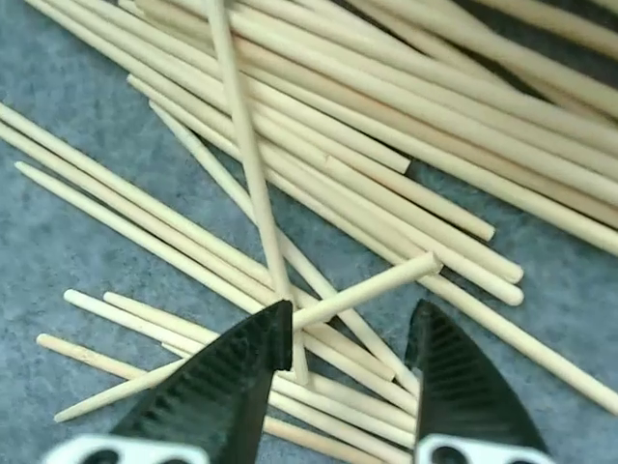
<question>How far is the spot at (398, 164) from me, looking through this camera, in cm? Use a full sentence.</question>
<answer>The estimated depth of the spot at (398, 164) from the camera is 13.5 centimetres.</answer>
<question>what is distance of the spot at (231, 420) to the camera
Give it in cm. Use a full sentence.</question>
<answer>In camera coordinates, the spot at (231, 420) has a depth of 8.3 centimetres.</answer>
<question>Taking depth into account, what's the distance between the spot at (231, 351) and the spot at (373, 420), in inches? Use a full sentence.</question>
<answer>Between the spot at (231, 351) and the spot at (373, 420), the distance is 2.9 inches.</answer>
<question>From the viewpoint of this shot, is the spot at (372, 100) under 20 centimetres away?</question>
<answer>yes</answer>
